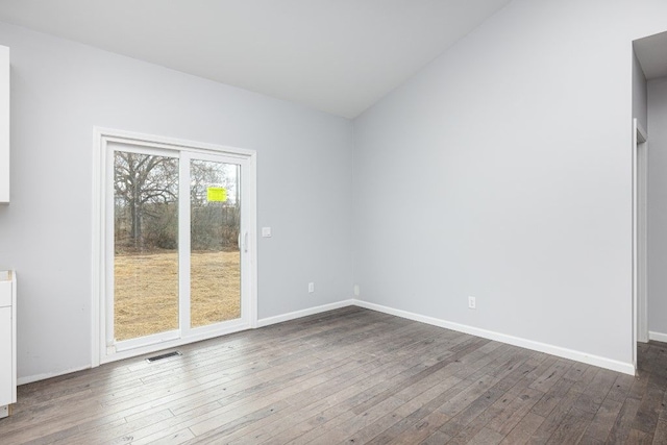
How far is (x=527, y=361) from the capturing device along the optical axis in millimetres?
3260

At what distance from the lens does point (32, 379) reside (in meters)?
2.87

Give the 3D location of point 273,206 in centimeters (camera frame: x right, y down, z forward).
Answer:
(-76, -20, 447)

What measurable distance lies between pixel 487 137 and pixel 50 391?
4.60 metres

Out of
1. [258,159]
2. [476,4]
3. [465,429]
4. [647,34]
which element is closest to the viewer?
[465,429]

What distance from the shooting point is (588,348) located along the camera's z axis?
3.21 m

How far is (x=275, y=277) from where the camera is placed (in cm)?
449

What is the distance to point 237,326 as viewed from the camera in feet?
13.7

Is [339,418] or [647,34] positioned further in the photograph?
[647,34]

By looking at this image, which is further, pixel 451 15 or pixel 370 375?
pixel 451 15

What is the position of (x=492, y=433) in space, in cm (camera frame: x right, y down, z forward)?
(97, 128, 216)

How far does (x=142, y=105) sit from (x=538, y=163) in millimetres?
3924

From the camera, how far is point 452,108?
165 inches

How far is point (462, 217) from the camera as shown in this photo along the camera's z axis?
409 cm

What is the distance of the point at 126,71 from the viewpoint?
3346 millimetres

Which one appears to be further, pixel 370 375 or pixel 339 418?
pixel 370 375

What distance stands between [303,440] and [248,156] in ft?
10.3

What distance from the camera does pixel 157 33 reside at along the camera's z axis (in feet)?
10.3

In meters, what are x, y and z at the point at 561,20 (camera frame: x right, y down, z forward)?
(2.15, -1.91, 3.34)

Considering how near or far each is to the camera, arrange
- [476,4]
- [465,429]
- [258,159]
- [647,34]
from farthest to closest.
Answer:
1. [258,159]
2. [476,4]
3. [647,34]
4. [465,429]

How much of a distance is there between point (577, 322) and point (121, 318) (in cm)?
432

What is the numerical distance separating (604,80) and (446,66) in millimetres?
1648

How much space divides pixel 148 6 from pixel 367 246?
3.74 metres
